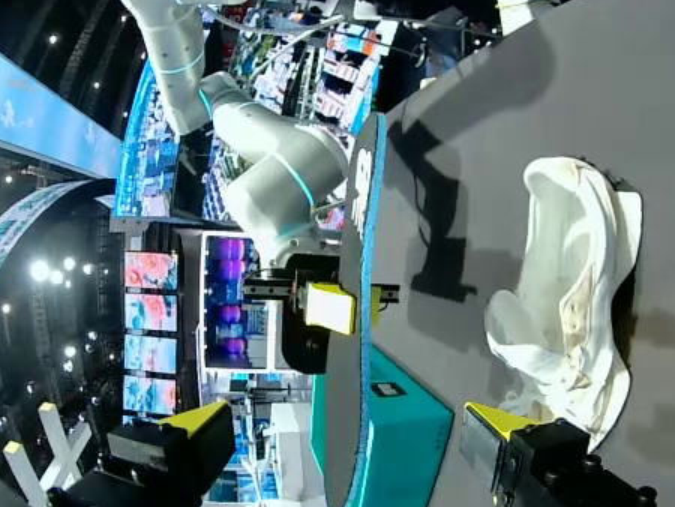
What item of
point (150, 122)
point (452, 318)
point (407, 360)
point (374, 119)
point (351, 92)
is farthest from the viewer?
point (351, 92)

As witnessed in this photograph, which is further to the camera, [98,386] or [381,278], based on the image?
[98,386]

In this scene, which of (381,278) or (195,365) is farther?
(195,365)

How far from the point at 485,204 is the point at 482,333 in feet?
0.61

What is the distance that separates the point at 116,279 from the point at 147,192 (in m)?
4.94

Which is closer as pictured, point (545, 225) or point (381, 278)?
point (545, 225)

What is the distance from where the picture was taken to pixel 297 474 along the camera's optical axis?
4.28 m

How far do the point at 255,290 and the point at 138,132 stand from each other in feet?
7.68

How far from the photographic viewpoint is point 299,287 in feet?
0.83

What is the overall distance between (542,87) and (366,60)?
2.59 m

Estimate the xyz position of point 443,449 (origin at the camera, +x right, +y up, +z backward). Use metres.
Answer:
(0.169, -0.313, -0.422)

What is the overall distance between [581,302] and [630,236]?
10.8 centimetres

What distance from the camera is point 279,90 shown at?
7.588 ft

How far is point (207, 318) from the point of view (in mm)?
5956

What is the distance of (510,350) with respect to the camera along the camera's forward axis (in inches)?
6.58

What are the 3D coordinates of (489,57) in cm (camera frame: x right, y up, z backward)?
(23.7, 33.2, -40.6)

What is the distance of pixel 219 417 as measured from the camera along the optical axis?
0.280 feet

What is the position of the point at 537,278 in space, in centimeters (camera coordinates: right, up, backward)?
(17.0, -1.7, -23.2)

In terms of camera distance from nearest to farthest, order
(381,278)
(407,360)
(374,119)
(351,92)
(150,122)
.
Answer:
(374,119), (407,360), (381,278), (150,122), (351,92)

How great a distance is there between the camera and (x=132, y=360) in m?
5.62

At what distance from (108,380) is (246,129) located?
7.43 metres

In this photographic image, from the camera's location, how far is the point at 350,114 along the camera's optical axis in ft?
7.96

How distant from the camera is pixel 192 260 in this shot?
610.3 cm
